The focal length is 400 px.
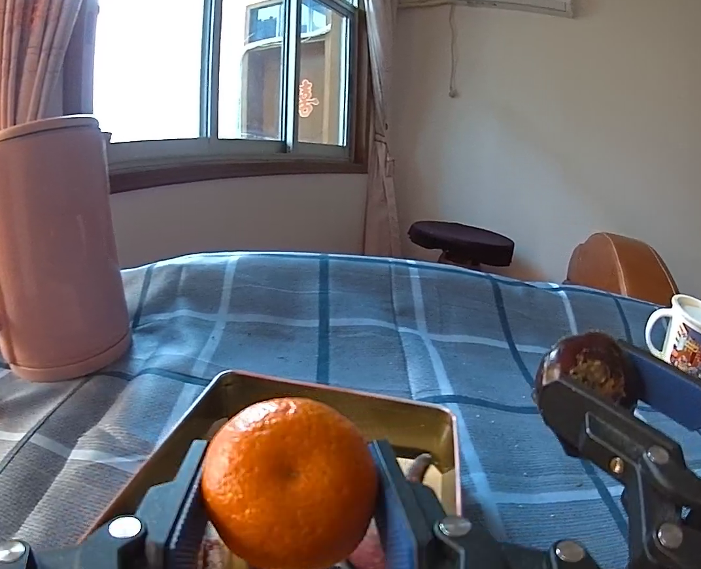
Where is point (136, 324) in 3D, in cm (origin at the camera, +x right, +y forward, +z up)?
(-22.7, 38.3, -3.8)

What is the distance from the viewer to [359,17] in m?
2.04

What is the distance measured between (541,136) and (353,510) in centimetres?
259.8

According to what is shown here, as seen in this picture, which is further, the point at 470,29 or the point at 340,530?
the point at 470,29

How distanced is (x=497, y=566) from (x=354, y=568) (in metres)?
0.10

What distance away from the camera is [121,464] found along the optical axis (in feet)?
0.65

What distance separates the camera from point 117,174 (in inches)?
38.94

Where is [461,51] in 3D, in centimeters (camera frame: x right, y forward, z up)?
(76.3, 222.2, 152.8)

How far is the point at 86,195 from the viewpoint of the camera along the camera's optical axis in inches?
11.08

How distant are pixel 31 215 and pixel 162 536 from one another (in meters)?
0.30

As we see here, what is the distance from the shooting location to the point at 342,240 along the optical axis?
231.3 centimetres

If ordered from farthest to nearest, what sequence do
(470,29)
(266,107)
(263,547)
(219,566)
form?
1. (470,29)
2. (266,107)
3. (219,566)
4. (263,547)

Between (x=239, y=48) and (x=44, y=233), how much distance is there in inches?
60.55

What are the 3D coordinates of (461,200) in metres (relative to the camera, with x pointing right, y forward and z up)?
(0.729, 2.502, 0.559)

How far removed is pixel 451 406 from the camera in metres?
0.29

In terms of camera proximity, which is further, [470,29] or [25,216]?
[470,29]

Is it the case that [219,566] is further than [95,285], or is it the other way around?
[95,285]

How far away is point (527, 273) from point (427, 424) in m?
2.45

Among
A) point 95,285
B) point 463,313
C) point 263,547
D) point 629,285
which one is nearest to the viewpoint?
point 263,547

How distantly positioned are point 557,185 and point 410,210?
1.00m

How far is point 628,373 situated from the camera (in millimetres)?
117

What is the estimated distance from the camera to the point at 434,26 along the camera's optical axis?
2231 millimetres

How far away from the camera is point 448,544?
0.07 meters
